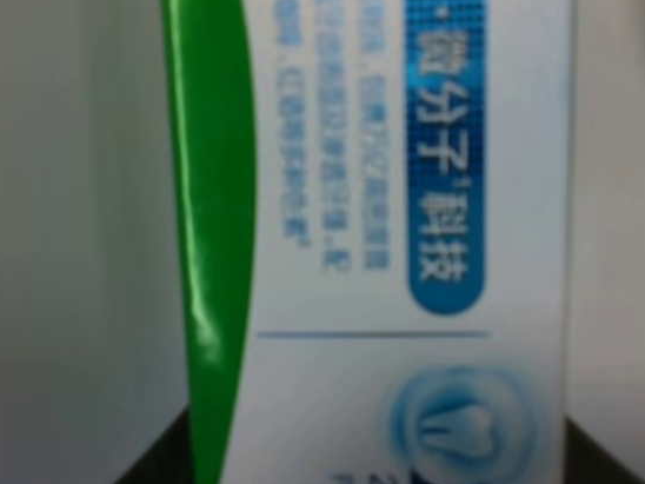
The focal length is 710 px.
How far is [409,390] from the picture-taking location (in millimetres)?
77

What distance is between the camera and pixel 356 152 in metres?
0.074

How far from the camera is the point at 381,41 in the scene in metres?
0.072

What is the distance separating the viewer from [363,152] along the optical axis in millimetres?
74

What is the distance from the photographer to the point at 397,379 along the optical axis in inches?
3.04
